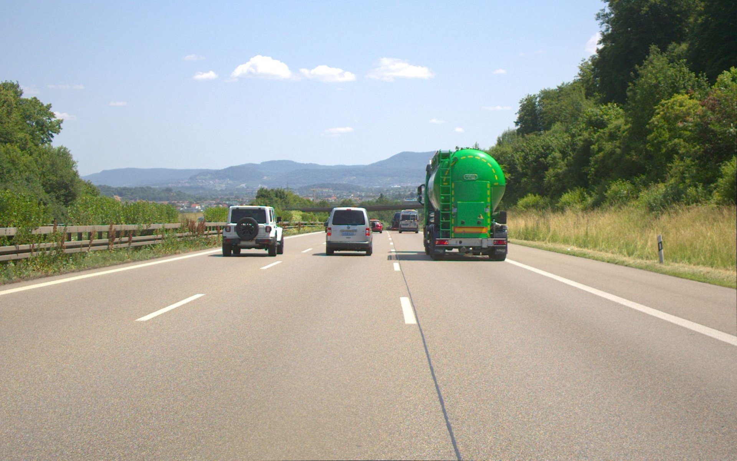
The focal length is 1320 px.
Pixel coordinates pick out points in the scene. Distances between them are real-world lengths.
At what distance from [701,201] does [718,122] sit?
19.4 feet

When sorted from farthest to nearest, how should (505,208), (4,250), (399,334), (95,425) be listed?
(505,208) → (4,250) → (399,334) → (95,425)

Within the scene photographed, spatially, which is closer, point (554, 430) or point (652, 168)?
point (554, 430)

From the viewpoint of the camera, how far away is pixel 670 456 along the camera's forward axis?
817cm

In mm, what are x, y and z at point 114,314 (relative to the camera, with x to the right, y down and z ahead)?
(-3568, 1249, 18625)

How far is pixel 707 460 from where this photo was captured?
7.99 metres

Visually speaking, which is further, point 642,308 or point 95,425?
point 642,308

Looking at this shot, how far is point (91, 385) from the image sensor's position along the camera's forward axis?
11246 millimetres

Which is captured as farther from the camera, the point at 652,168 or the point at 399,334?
the point at 652,168

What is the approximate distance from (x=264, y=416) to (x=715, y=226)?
38.4 meters

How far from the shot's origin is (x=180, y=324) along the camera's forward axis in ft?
55.9

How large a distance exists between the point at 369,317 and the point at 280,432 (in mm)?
9671

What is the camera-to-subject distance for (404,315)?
1894 cm

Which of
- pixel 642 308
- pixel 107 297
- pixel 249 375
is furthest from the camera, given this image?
pixel 107 297

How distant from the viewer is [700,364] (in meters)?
13.1

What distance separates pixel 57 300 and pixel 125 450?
1350cm

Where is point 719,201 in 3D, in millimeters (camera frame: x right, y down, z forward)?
(14747, -1020, 54793)

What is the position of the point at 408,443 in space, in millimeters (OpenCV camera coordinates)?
(278, 1400, 8523)

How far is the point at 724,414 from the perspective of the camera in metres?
9.88

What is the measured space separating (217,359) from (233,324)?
4.07m

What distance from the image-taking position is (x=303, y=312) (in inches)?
754

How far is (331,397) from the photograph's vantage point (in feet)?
34.8

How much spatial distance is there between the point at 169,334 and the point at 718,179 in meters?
48.8
